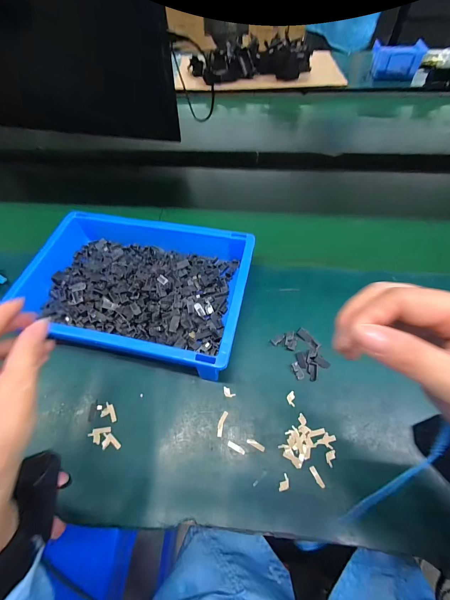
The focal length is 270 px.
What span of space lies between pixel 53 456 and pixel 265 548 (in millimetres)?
311

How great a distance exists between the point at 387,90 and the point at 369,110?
0.13m

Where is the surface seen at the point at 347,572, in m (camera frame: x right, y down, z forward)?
(0.144, 0.319, 0.322)

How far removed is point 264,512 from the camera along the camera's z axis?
11.62 inches

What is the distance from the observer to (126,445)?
33.3cm

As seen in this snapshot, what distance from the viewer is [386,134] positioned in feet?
2.66

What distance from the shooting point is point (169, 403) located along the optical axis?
35.5 centimetres

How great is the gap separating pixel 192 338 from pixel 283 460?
0.18m

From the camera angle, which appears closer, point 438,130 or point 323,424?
point 323,424

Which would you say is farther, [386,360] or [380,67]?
[380,67]

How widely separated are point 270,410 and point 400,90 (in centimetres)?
104.4

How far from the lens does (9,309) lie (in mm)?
196

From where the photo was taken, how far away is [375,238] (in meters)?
0.55

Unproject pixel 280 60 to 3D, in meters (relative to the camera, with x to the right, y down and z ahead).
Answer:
(0.169, -0.723, 0.828)

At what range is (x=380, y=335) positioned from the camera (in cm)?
14.2

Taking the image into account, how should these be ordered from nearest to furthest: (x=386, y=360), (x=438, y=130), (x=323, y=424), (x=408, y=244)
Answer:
(x=386, y=360) < (x=323, y=424) < (x=408, y=244) < (x=438, y=130)

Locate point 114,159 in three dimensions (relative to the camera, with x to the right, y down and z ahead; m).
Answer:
(-0.349, -0.445, 0.870)

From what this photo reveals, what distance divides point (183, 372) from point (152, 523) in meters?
0.16

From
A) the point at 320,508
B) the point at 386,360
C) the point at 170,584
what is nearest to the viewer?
the point at 386,360

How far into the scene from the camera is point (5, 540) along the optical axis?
0.561ft

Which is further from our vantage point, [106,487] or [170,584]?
[170,584]

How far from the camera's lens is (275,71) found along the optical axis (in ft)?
2.80

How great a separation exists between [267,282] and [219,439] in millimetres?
235
